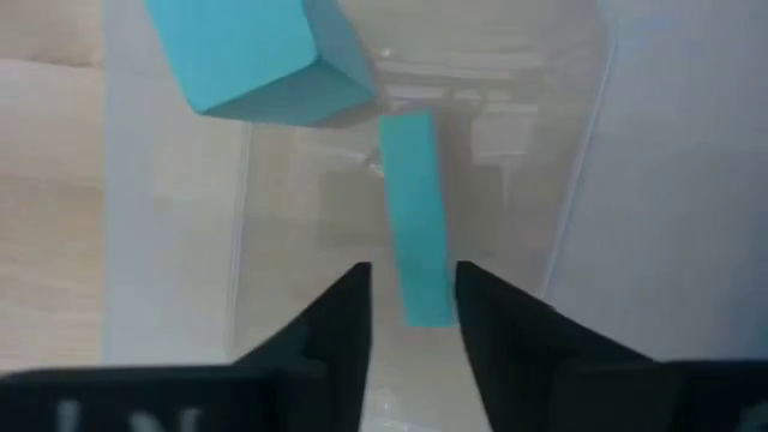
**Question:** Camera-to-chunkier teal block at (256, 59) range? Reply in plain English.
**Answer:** It's roughly 2.8 in from the lens.

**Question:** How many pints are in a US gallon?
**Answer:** 8 pints

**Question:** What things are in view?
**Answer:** Two teal blocks, a clear plastic container, dark gripper fingers, a wooden surface

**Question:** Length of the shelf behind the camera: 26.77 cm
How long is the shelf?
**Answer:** 26.77 cm

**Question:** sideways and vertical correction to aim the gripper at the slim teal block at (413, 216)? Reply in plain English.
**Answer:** The move is 0.1 in to the left and 0.6 in up.

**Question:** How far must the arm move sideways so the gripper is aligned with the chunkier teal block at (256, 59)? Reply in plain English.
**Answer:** 1.3 in to the left, more or less.

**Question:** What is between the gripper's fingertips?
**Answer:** The end of the slim teal block

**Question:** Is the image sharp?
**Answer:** No, it looks soft and somewhat blurry.

